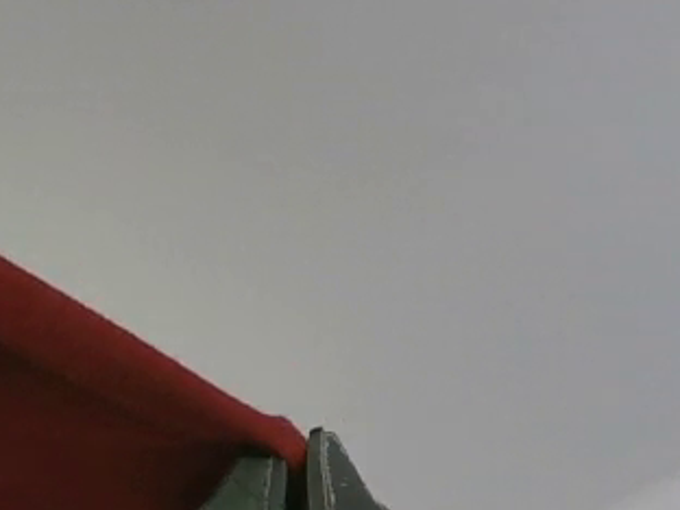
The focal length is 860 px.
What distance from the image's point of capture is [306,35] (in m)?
0.499

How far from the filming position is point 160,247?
23.66 inches

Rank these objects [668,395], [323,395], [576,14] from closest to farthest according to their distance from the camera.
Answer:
1. [576,14]
2. [668,395]
3. [323,395]

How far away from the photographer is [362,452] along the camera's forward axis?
66.3 cm

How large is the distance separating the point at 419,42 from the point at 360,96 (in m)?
0.047

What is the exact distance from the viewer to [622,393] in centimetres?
58.0

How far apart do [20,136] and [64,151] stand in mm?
32

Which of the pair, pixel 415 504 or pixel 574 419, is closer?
pixel 574 419

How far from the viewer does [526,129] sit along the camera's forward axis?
49.7 centimetres

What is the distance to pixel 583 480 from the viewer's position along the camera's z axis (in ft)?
2.059

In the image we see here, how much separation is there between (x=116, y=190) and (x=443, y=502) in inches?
13.66

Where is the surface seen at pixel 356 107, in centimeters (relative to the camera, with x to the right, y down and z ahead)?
(0.9, -8.5, 51.5)

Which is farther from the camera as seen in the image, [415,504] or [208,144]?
[415,504]

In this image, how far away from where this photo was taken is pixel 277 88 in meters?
0.519

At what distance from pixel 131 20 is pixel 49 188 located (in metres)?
0.143

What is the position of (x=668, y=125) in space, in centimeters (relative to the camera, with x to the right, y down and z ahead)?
(17.4, -6.8, 47.3)

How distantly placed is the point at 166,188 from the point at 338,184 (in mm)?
118

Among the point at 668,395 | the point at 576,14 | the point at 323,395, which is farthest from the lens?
the point at 323,395

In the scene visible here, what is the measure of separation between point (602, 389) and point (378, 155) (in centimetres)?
22.2

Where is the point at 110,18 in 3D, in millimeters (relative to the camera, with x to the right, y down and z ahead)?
(-137, -139, 519)

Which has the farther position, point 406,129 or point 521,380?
point 521,380

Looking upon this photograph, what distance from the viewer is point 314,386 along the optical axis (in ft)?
2.098

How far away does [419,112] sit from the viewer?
508 millimetres
